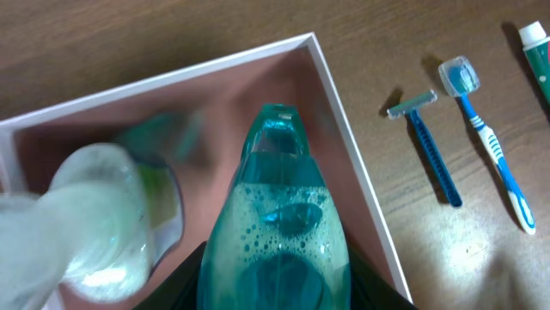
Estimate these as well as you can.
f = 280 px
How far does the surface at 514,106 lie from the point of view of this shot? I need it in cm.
29.6 cm
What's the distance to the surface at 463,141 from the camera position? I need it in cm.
28.6 cm
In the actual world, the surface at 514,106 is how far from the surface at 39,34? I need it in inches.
18.8 in
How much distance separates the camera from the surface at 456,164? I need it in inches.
11.1 in
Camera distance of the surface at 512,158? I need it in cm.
29.0 cm
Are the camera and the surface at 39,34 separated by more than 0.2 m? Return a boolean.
True
